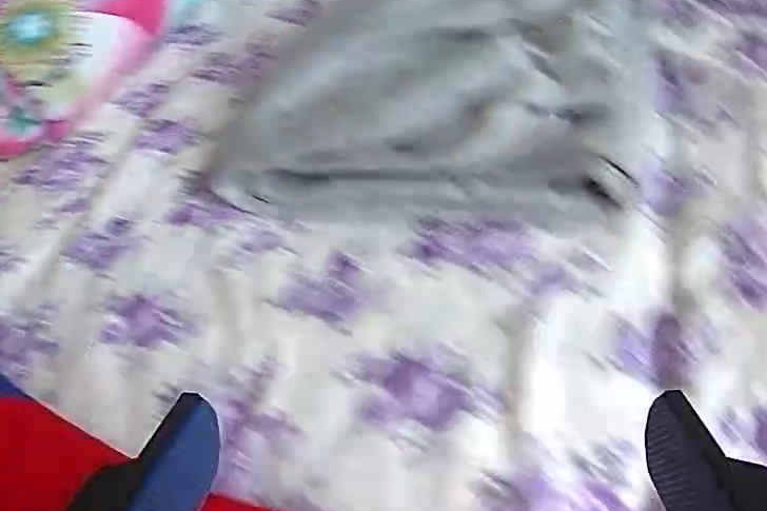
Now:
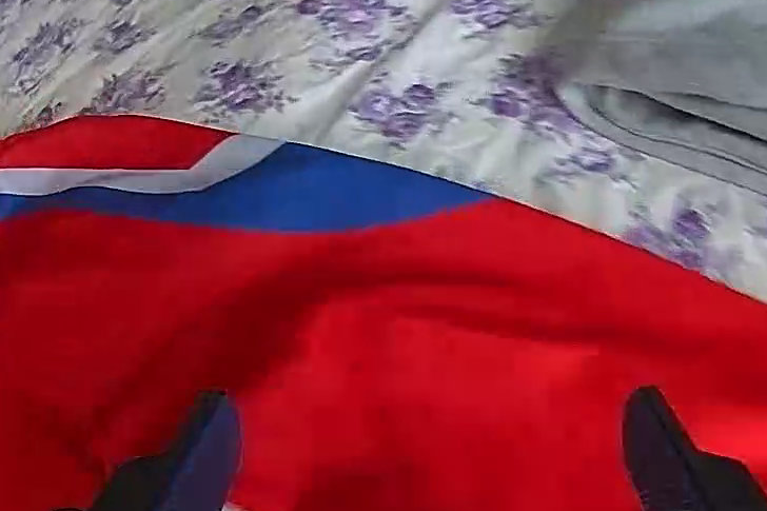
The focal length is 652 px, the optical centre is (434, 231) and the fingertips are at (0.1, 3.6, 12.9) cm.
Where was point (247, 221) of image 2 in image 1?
out of view
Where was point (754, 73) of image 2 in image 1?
[364, 117]
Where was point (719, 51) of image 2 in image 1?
[334, 109]
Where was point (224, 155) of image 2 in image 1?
out of view
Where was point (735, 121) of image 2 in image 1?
[361, 165]
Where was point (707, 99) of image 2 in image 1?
[330, 155]
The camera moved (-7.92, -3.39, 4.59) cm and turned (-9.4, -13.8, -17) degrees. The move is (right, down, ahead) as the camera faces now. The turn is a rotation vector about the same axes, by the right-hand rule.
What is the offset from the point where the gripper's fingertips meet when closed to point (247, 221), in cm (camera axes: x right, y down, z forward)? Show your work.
Match in image 1: out of view, so can't triangulate
Depth ≈ 29.3 cm
Right of the camera ≈ -8.7 cm
Down from the camera ≈ -0.5 cm
Offset = (right, down, depth) - fingertips = (-8.7, -0.5, 29.3) - (0.1, 3.6, 12.9) = (-8.8, -4.1, 16.4) cm
Would the fingertips close on that exact spot? no
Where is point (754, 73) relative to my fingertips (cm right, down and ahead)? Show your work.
Match in image 1: (364, 117)
Lens distortion: too large to triangulate
Depth ≈ 26.5 cm
Right of the camera ≈ 14.6 cm
Down from the camera ≈ -7.2 cm
Offset = (right, down, depth) - fingertips = (14.6, -7.2, 26.5) - (0.1, 3.6, 12.9) = (14.5, -10.8, 13.6) cm
Would the fingertips close on that exact spot? no
